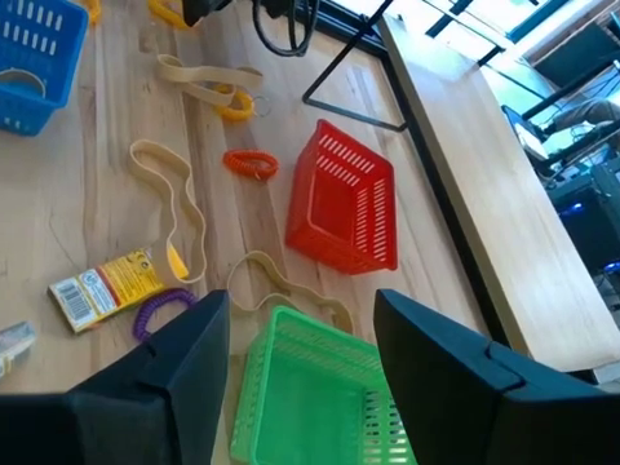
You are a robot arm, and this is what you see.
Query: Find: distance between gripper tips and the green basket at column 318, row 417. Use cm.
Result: 28.7
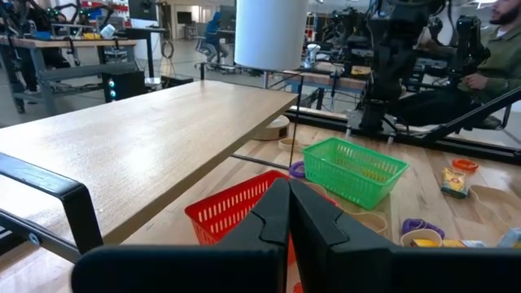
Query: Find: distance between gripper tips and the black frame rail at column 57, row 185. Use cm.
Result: 10.4
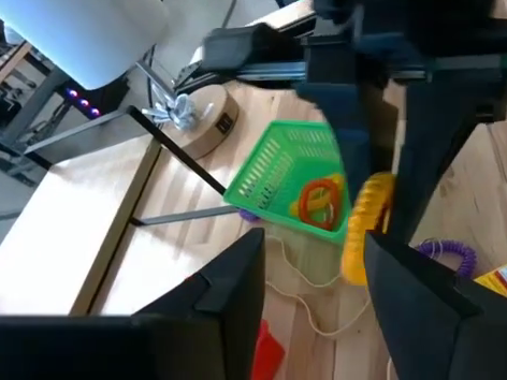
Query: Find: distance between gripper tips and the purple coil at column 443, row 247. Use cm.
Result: 21.1
